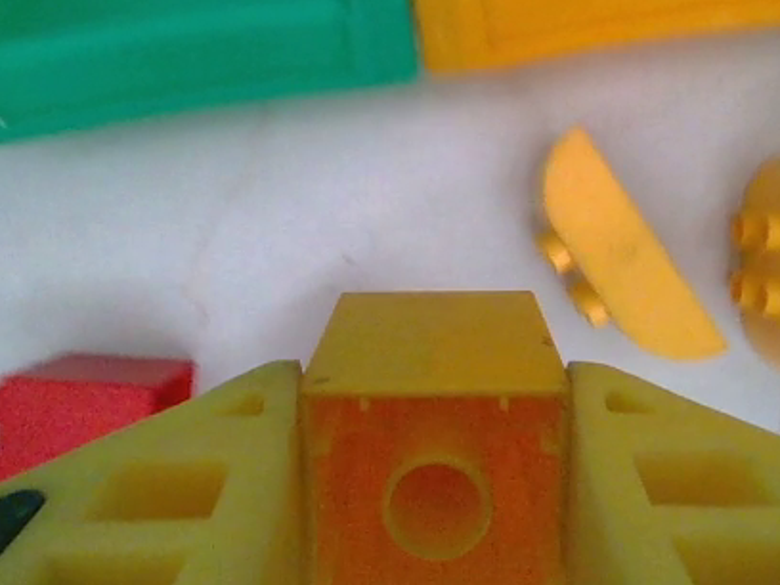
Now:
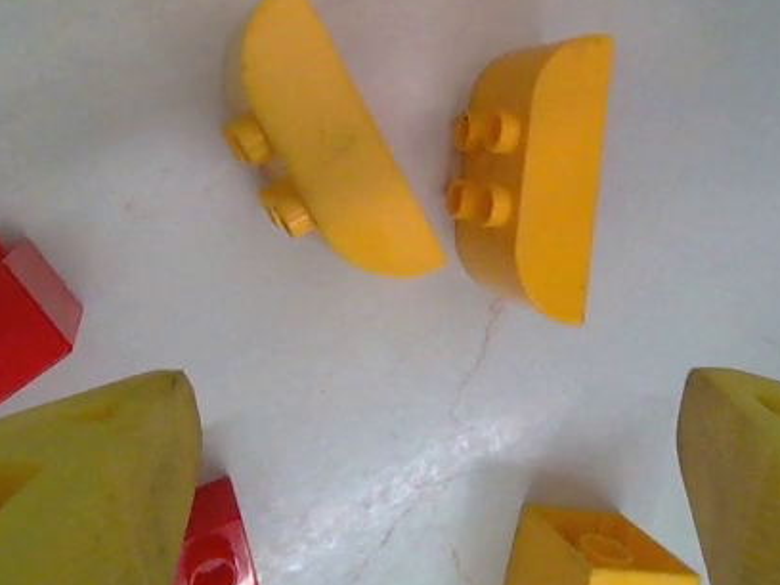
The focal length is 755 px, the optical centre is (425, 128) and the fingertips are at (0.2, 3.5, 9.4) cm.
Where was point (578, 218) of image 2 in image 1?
out of view
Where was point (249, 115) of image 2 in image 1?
[552, 233]
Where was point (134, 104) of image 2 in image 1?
[468, 224]
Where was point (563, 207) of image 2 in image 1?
out of view
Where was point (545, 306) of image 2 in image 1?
out of view
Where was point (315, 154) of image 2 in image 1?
[606, 262]
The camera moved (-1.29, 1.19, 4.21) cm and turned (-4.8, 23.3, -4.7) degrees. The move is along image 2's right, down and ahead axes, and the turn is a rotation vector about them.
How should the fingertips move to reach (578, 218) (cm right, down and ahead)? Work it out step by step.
Match in image 1: out of view, so can't triangulate
Depth ≈ 16.1 cm
Right of the camera = (x - centre x) · depth / focal length = (578 - 425) · 16.1 / 755 = 3.3 cm
Down from the camera = (y - centre y) · depth / focal length = (218 - 128) · 16.1 / 755 = 1.9 cm
Offset = (right, down, depth) - fingertips = (3.3, 1.9, 16.1) - (0.2, 3.5, 9.4) = (3.1, -1.6, 6.7) cm
Between the fingers? no
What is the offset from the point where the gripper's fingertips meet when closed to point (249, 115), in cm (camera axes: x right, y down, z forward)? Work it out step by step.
Match in image 1: (552, 233)
Lens distortion: small
With the camera's turn undone = (552, 233) rotated by (4.8, -23.3, 4.7) degrees = (234, 167)
Parallax in y = 167 - 115 = 52 px
Pixels from centre = 167 - 128 = 39 px
Depth = (focal length · move down - pixels from centre · move ahead) / parallax = (755 · 1.19 - 39 · 4.21) / 52 = (898.45 - 164.19) / 52 = 734.26 / 52 = 14.1 cm
Right of the camera = (x - centre x) · depth / focal length = (249 - 425) · 14.1 / 755 = -3.3 cm
Down from the camera = (y - centre y) · depth / focal length = (115 - 128) · 14.1 / 755 = -0.2 cm
Offset = (right, down, depth) - fingertips = (-3.3, -0.2, 14.1) - (0.2, 3.5, 9.4) = (-3.5, -3.7, 4.7) cm
Between the fingers? no
